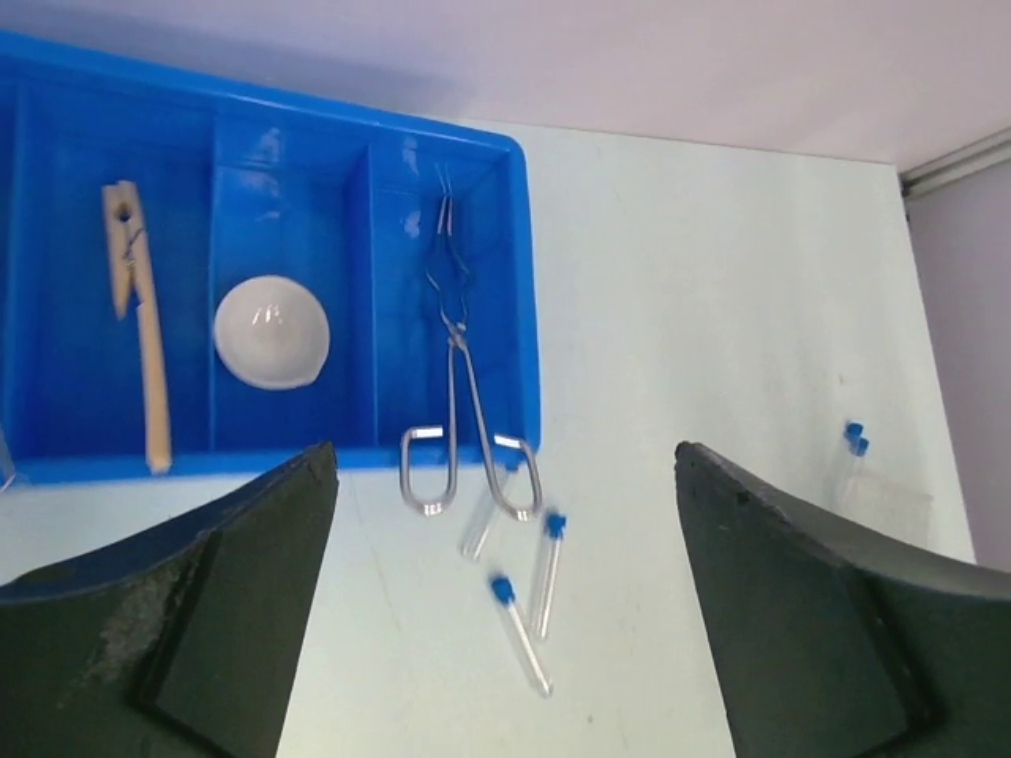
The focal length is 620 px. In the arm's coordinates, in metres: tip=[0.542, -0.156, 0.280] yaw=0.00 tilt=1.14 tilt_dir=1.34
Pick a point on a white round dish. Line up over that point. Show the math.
White round dish: at (272, 330)
Where the gripper would land: (323, 490)
Error right in the image: about -0.038 m
Error up in the image: about 0.090 m
Image right, in the arm's axes = (cos(yaw), sin(yaw)) = (cos(0.00), sin(0.00)) = (1.000, 0.000)
Image up, in the arm's axes = (-sin(yaw), cos(yaw)) = (0.000, 1.000)
Move = error right * image right + error up * image up = -0.038 * (1.000, 0.000) + 0.090 * (0.000, 1.000) = (-0.038, 0.090) m
Goal = tip + move = (0.542, -0.156) + (-0.038, 0.090) = (0.504, -0.066) m
Length of the move = sqrt((-0.038)^2 + 0.090^2) = 0.098 m
Already lined up (within 0.02 m)? 0.098 >= 0.02, so no
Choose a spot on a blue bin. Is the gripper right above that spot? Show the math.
Blue bin: at (261, 180)
Where the gripper would land: (323, 490)
Error right in the image: about -0.050 m
Error up in the image: about 0.185 m
Image right, in the arm's axes = (cos(yaw), sin(yaw)) = (cos(0.00), sin(0.00)) = (1.000, 0.000)
Image up, in the arm's axes = (-sin(yaw), cos(yaw)) = (0.000, 1.000)
Move = error right * image right + error up * image up = -0.050 * (1.000, 0.000) + 0.185 * (0.000, 1.000) = (-0.050, 0.185) m
Goal = tip + move = (0.542, -0.156) + (-0.050, 0.185) = (0.492, 0.029) m
Length of the move = sqrt((-0.050)^2 + 0.185^2) = 0.192 m
Lined up (within 0.02 m)? 0.192 >= 0.02, so no
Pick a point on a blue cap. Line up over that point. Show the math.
Blue cap: at (499, 583)
Where the gripper would land: (323, 490)
Error right in the image: about 0.120 m
Error up in the image: about -0.061 m
Image right, in the arm's axes = (cos(yaw), sin(yaw)) = (cos(0.00), sin(0.00)) = (1.000, 0.000)
Image up, in the arm's axes = (-sin(yaw), cos(yaw)) = (0.000, 1.000)
Move = error right * image right + error up * image up = 0.120 * (1.000, 0.000) + (-0.061) * (0.000, 1.000) = (0.120, -0.061) m
Goal = tip + move = (0.542, -0.156) + (0.120, -0.061) = (0.662, -0.217) m
Length of the move = sqrt(0.120^2 + (-0.061)^2) = 0.135 m
Already lined up (within 0.02 m)? 0.135 >= 0.02, so no
